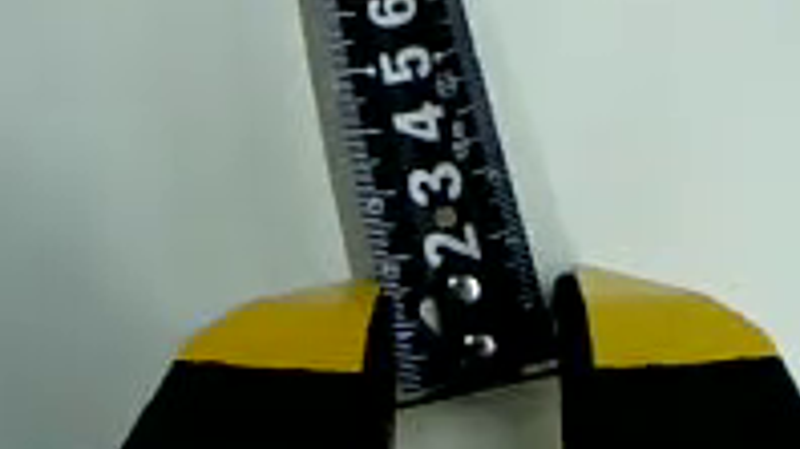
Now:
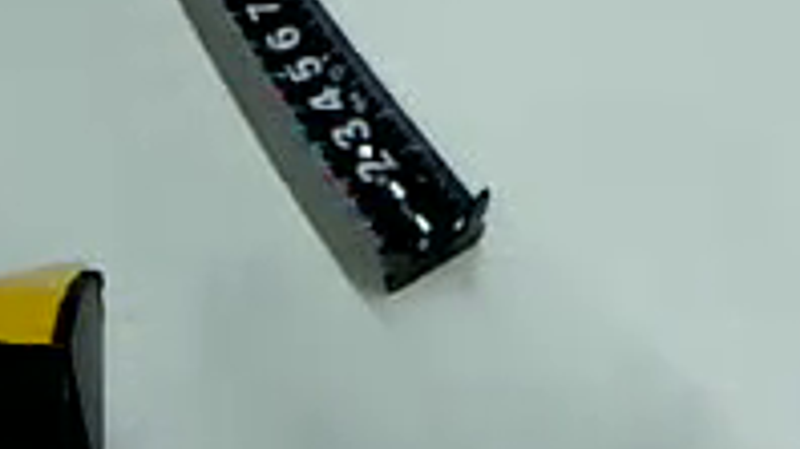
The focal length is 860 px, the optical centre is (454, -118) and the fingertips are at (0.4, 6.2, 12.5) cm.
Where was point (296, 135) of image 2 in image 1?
[338, 50]
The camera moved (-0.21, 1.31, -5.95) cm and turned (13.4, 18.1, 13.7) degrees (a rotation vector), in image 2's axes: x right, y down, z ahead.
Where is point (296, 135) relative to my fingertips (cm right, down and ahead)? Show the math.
Same point in image 1: (338, 50)
Lens distortion: small
With the camera's turn undone = (338, 50) rotated by (-13.4, -18.1, -13.7) degrees = (97, 366)
Parallax in y = 366 - 135 = 231 px
Pixels from centre = 366 - (-118) = 484 px
Depth = (focal length * move down - pixels from centre * move ahead) / parallax = (860 * 1.31 - 484 * (-5.95)) / 231 = (1126.6 - (-2879.8)) / 231 = 4006.4 / 231 = 17.3 cm
Right of the camera: about -3.3 cm
Down from the camera: about 5.3 cm
From the fingertips = (right, down, depth) - fingertips = (-3.3, 5.3, 17.3) - (0.4, 6.2, 12.5) = (-3.7, -0.9, 4.8) cm
Between the fingers? no
